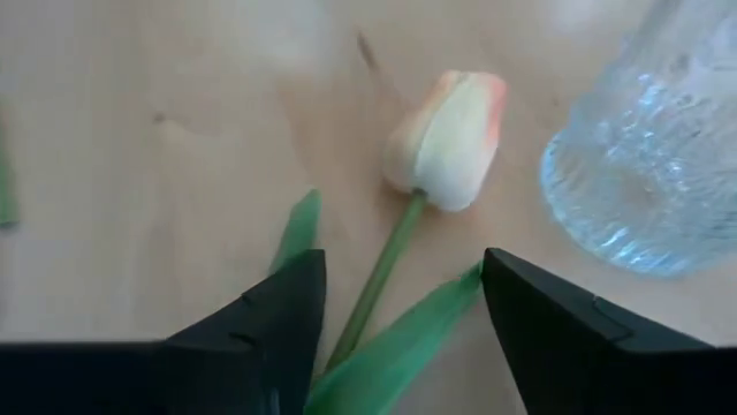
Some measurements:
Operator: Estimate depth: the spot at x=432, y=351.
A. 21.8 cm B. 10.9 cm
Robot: B
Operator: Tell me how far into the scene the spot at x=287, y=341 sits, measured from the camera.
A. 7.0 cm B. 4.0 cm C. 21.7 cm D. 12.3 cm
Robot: A
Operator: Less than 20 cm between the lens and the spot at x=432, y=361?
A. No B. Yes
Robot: B
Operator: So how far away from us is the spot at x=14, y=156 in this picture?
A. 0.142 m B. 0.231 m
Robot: A
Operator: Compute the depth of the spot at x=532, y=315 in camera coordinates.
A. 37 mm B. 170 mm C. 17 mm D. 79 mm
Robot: D
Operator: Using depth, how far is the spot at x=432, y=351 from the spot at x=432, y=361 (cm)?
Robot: 0.3 cm.
